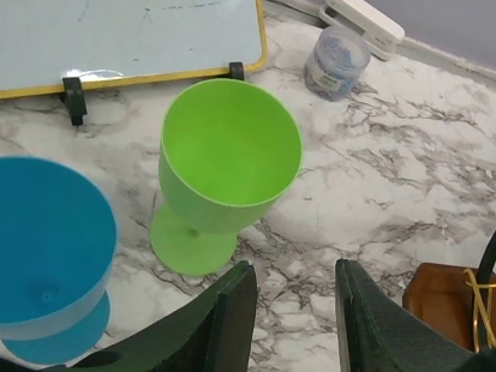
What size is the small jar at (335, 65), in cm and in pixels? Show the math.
Real size ≈ 7.5 cm
Endpoints: (321, 95), (353, 31)
Size in pixels = sqrt((353 - 321)^2 + (95 - 31)^2) = 72 px
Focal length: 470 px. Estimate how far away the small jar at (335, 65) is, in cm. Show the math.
Distance from the camera = focal length * real size / size in pixels = 470 * 7.5 / 72 = 49.0 cm
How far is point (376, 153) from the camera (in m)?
0.522
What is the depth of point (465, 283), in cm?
47.4
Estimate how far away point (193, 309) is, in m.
0.101
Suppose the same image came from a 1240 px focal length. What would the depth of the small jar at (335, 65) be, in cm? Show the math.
Distance from the camera = focal length * real size / size in pixels = 1240 * 7.5 / 72 = 129.2 cm
